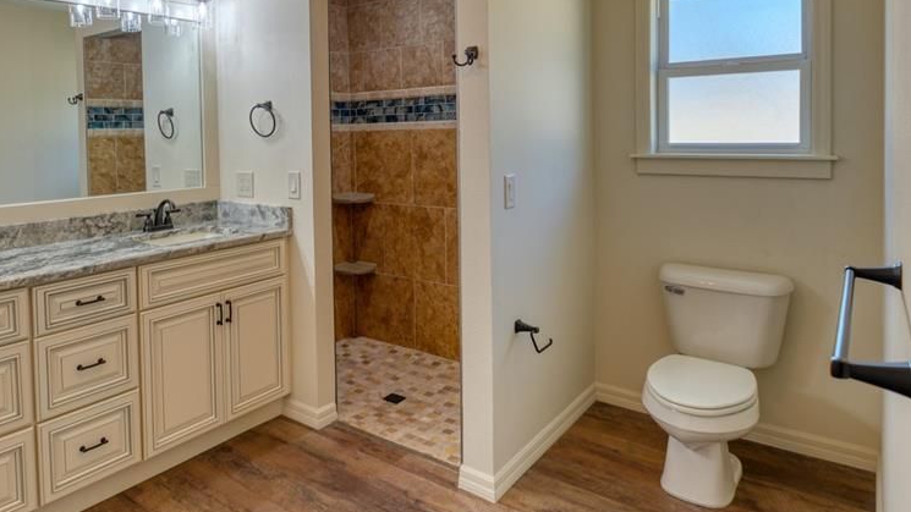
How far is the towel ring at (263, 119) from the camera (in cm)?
291.8
